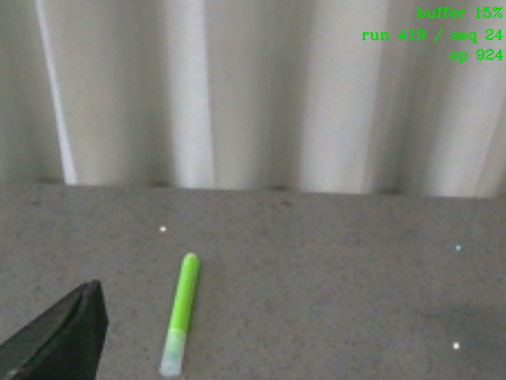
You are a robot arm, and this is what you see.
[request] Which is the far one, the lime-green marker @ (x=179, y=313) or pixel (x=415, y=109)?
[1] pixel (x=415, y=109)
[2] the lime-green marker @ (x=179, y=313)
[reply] 1
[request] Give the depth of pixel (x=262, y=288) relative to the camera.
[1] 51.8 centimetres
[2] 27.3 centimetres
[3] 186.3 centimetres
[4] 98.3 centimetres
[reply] 1
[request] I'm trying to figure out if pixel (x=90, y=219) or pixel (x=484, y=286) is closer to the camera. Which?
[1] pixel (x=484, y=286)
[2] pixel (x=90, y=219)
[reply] 1
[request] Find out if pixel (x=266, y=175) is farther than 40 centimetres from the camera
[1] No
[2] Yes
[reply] 2
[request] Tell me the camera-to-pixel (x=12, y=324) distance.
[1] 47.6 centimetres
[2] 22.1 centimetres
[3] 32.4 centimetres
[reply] 1
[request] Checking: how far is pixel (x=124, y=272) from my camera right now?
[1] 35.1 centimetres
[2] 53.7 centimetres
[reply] 2
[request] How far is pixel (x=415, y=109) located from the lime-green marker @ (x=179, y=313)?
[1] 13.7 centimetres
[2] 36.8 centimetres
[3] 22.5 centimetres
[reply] 2
